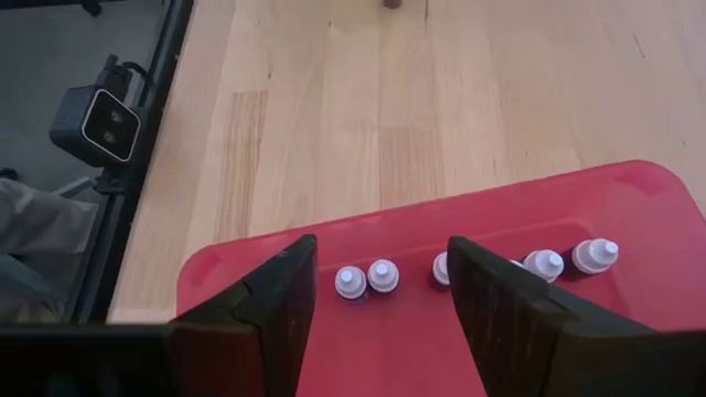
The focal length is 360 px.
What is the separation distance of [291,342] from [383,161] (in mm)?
201

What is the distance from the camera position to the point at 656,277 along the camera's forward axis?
0.193 m

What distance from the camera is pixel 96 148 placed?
251 millimetres

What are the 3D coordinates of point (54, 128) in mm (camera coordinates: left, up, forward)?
(202, 47, 240)

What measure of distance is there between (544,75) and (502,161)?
3.44 inches

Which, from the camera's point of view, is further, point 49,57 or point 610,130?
point 49,57

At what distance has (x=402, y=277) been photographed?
0.765 ft

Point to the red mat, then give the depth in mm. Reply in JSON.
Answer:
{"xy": [658, 281], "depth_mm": 192}

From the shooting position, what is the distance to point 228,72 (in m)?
0.321

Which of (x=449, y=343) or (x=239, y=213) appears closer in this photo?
(x=449, y=343)

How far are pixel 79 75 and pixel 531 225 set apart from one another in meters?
1.916

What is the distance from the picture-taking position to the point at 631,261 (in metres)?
0.207

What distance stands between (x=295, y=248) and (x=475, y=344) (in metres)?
0.051

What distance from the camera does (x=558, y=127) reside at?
263 mm

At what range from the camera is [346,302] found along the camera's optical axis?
23.1cm

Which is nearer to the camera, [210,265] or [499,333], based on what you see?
[499,333]

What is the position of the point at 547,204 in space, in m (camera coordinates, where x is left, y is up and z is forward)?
(-0.116, -0.004, 0.210)

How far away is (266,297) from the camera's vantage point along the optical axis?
0.223 feet
